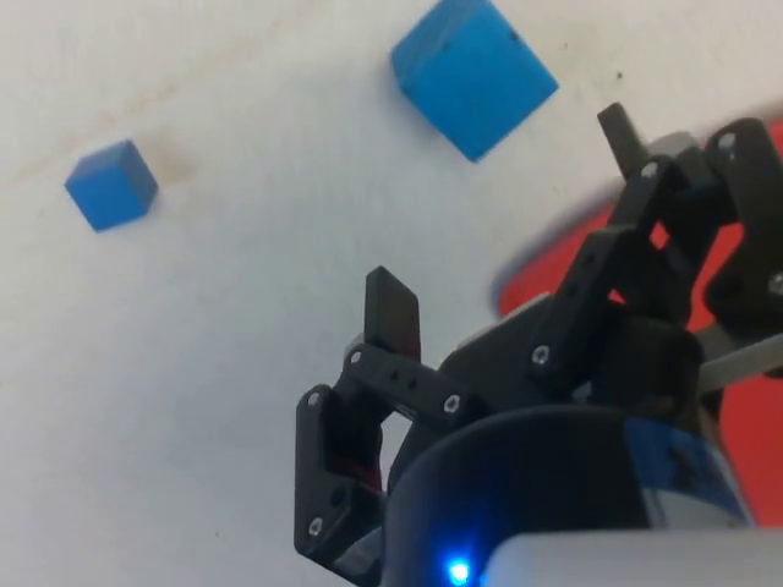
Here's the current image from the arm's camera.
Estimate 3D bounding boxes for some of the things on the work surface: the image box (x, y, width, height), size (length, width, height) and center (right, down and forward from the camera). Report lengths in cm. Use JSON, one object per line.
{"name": "blue cube", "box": [65, 141, 93, 90], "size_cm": [3.1, 3.0, 3.1], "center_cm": [-13.4, -5.5, 36.7]}

